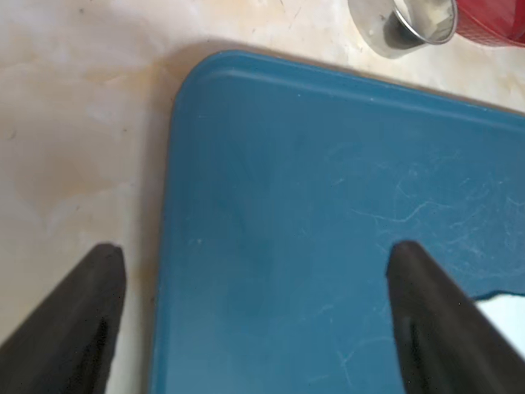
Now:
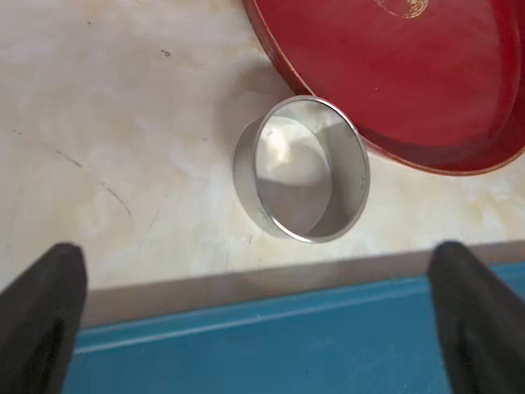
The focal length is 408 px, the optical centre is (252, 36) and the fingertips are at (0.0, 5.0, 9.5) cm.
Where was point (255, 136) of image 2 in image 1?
out of view
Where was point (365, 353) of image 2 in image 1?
[442, 147]
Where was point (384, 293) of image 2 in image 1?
[456, 113]
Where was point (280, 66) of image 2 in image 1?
out of view
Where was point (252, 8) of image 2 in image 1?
out of view
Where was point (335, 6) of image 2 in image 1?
out of view
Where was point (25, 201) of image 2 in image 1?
out of view
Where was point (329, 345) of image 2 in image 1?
[420, 134]
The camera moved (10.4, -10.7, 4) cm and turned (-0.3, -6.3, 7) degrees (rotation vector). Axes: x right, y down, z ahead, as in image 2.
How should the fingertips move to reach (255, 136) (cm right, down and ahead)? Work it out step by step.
Same point in image 1: out of view, so can't triangulate
Depth ≈ 21.2 cm
Right of the camera ≈ 0.1 cm
Down from the camera ≈ 4.9 cm
From the fingertips = (right, down, depth) − fingertips = (0.1, 4.9, 21.2) − (0.0, 5.0, 9.5) = (0.1, -0.1, 11.7) cm
If I closed now, would that point be between the fingertips? no
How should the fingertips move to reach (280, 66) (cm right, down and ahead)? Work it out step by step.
Same point in image 1: out of view, so can't triangulate
Depth ≈ 25.7 cm
Right of the camera = (x − centre x) × depth ÷ focal length = (280 − 252) × 25.7 ÷ 408 = 1.8 cm
Down from the camera = (y − centre y) × depth ÷ focal length = (66 − 36) × 25.7 ÷ 408 = 1.9 cm
From the fingertips = (right, down, depth) − fingertips = (1.8, 1.9, 25.7) − (0.0, 5.0, 9.5) = (1.8, -3.1, 16.2) cm
If I closed now, would that point be between the fingertips? no
